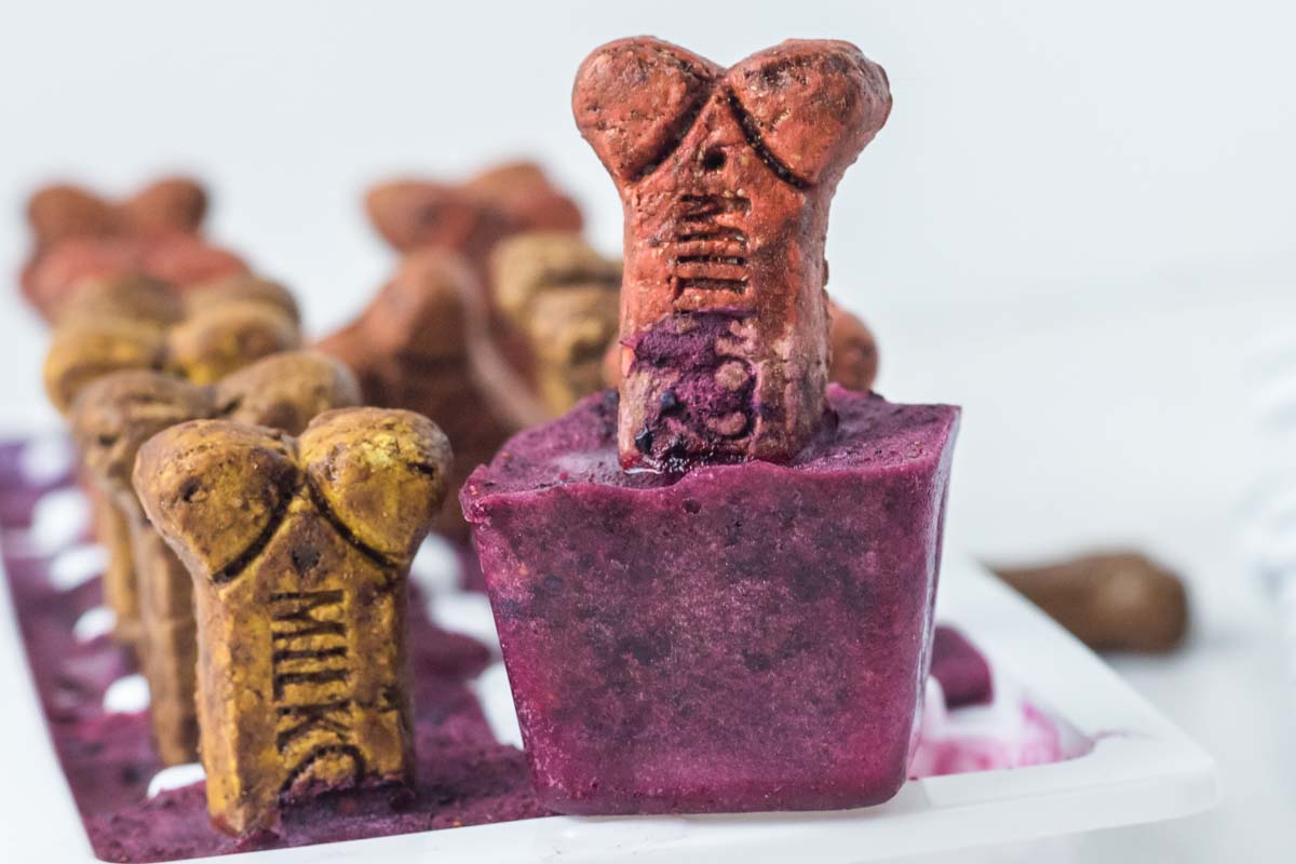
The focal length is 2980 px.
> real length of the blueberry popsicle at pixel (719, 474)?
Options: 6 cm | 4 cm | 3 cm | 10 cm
6 cm
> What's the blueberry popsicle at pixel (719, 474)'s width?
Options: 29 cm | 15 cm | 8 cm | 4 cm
4 cm
